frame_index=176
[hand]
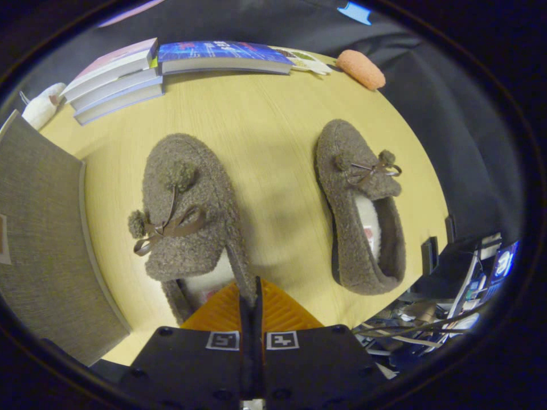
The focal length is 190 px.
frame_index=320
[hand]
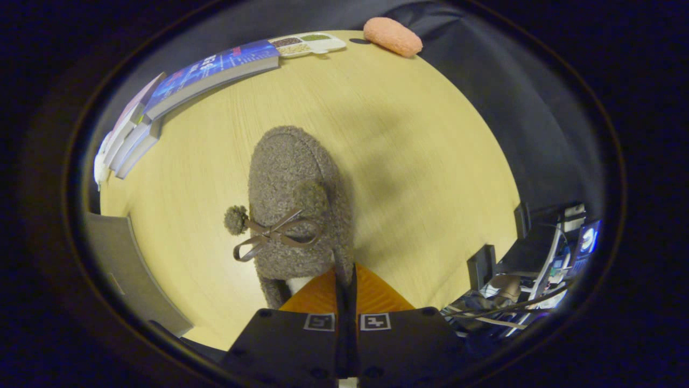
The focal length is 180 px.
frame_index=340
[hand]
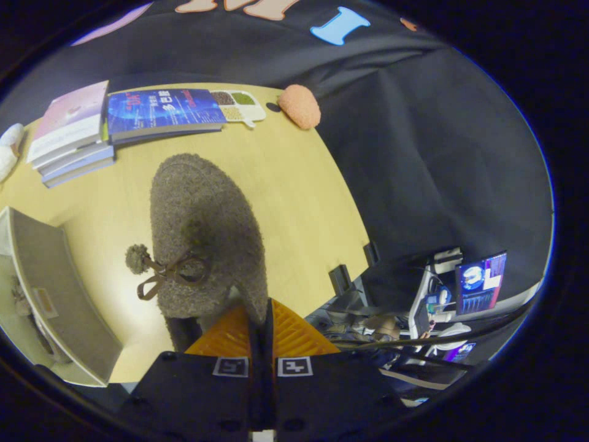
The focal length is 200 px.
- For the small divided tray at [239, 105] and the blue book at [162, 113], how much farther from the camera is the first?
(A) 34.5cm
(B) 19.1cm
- B
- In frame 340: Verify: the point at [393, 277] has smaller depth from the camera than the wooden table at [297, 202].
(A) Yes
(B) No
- B
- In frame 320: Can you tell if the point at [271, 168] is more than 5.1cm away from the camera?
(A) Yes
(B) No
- A
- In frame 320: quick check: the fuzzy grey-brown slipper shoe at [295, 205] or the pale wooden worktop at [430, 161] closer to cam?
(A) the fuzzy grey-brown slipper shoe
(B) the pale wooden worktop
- A
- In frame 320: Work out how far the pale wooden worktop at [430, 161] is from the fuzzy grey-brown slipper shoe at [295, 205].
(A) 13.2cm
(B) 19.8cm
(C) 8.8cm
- B
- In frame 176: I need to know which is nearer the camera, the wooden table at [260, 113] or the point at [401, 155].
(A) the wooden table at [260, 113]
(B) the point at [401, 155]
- A
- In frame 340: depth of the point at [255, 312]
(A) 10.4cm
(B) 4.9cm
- A
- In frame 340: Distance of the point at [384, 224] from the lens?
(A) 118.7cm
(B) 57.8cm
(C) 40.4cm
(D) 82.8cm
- A
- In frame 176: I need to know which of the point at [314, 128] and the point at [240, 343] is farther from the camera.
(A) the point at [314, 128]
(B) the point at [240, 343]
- A
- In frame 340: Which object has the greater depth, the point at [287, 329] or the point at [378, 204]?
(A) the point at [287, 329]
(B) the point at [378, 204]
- B
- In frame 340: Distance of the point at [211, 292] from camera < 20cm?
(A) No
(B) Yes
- B
